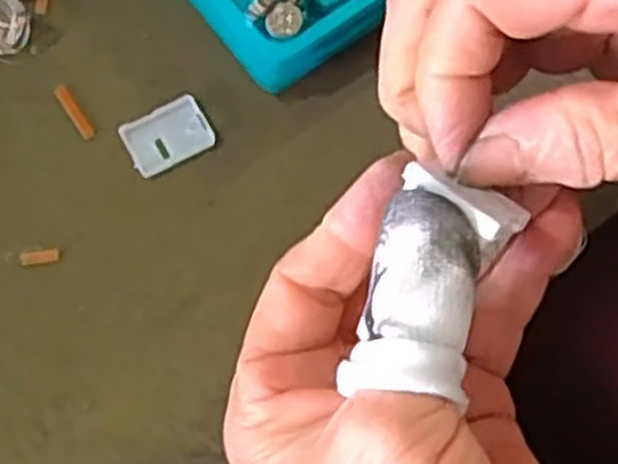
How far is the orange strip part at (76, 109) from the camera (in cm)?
29.1
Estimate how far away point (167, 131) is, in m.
0.285
